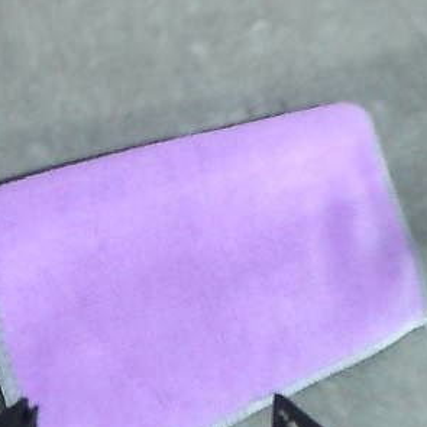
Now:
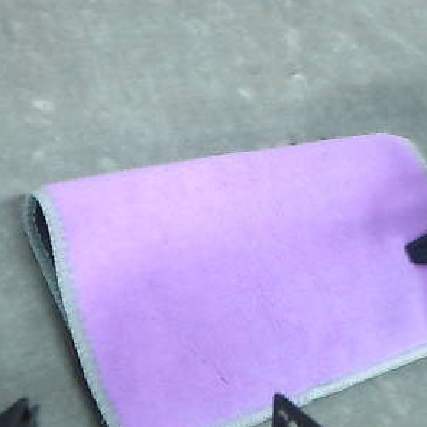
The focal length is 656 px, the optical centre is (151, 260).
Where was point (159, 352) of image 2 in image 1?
[94, 380]
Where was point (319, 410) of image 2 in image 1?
[258, 422]
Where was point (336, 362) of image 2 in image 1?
[280, 370]
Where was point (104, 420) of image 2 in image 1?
out of view
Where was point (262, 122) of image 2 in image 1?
[216, 86]
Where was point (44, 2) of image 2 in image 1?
out of view
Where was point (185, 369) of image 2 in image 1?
[122, 396]
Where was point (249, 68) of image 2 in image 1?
[204, 17]
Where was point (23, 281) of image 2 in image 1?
out of view
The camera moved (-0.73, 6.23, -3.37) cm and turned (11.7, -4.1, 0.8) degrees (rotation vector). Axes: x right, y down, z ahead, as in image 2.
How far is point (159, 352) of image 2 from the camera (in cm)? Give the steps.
Match in image 1: (94, 380)
Lens distortion: small
Without the rotation = (94, 380) rotated by (-11.7, 4.1, -0.8) degrees = (142, 526)
Shift in y = 526 - 352 = 174 px
Pixels from centre = 526 - 260 = 266 px
Depth = (focal length · move down - pixels from centre · move ahead) / shift = (656 · 6.23 - 266 · (-3.37)) / 174 = (4086.88 - (-896.42)) / 174 = 4983.3 / 174 = 28.6 cm
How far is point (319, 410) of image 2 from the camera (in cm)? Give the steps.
Match in image 1: (258, 422)
Lens distortion: small
Without the rotation = (258, 422) rotated by (-11.7, 4.1, -0.8) degrees = (321, 576)
Shift in y = 576 - 410 = 166 px
Pixels from centre = 576 - 260 = 316 px
Depth = (focal length · move down - pixels from centre · move ahead) / shift = (656 · 6.23 - 316 · (-3.37)) / 166 = (4086.88 - (-1064.92)) / 166 = 5151.8 / 166 = 31.0 cm
